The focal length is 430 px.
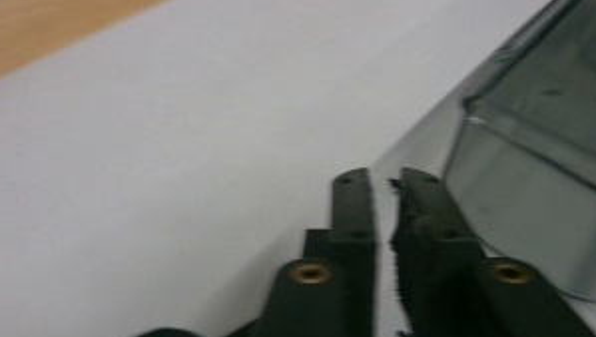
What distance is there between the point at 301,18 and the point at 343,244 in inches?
6.55

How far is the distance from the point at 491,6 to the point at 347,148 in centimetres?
13.3

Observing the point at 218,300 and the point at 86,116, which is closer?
the point at 218,300

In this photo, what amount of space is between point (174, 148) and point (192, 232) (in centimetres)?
3.8

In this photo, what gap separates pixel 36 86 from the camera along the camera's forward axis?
7.38 inches

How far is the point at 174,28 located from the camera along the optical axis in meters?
0.21

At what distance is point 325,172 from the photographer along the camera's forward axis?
157 millimetres

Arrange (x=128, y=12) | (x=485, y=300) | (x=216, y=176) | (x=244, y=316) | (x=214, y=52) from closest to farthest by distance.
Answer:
1. (x=485, y=300)
2. (x=244, y=316)
3. (x=216, y=176)
4. (x=214, y=52)
5. (x=128, y=12)

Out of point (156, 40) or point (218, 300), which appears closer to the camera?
point (218, 300)

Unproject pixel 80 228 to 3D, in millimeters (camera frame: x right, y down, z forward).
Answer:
(-68, 19, 144)

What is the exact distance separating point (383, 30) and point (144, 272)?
0.507ft

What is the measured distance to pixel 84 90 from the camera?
0.19m

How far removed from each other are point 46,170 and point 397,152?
12.6 cm

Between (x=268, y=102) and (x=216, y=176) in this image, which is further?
(x=268, y=102)

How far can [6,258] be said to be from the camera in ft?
0.45

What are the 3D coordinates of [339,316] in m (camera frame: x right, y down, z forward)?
(0.006, 0.022, 0.062)

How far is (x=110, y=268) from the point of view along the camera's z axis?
135 millimetres

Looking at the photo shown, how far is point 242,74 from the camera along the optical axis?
7.56 inches

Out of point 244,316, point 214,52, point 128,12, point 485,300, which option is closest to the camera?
point 485,300

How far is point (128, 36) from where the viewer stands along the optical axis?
0.686ft

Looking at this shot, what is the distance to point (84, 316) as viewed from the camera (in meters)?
0.12

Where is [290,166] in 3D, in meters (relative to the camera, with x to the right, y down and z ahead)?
(-0.002, -0.001, 0.159)

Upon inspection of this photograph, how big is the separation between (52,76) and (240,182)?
0.323ft
